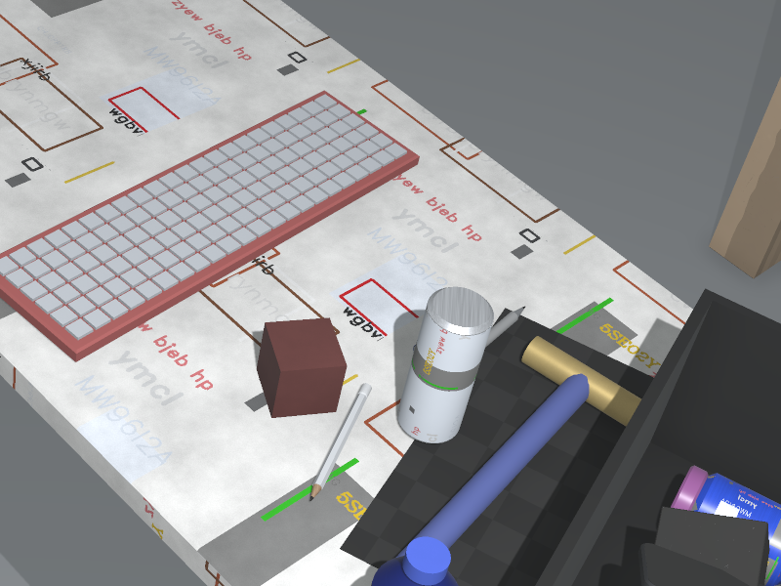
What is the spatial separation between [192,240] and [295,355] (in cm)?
19.2

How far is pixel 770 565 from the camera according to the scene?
1.22m

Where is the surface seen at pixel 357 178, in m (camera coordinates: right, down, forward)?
(-0.031, -0.109, 1.517)

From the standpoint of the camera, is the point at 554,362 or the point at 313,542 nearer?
the point at 313,542

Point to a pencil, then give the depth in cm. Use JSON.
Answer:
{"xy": [340, 439], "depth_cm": 128.3}

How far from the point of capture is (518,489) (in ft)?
4.23

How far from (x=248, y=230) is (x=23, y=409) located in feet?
3.35

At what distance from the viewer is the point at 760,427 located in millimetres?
1288

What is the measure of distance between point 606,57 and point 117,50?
1870 millimetres

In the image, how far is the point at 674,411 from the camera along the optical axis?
52.00 inches

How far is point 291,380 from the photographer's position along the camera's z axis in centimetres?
127.2

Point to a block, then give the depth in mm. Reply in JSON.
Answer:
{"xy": [301, 367], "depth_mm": 1268}

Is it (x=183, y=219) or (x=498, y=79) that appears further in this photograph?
(x=498, y=79)

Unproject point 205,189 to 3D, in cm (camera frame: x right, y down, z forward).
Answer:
(-17.0, -9.5, 146.7)

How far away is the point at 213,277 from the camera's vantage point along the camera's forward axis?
1.39 m

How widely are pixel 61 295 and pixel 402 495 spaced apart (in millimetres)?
331

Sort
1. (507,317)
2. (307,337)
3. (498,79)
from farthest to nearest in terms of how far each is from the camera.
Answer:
1. (498,79)
2. (507,317)
3. (307,337)

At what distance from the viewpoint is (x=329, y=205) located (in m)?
1.49

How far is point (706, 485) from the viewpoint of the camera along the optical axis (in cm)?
124.4
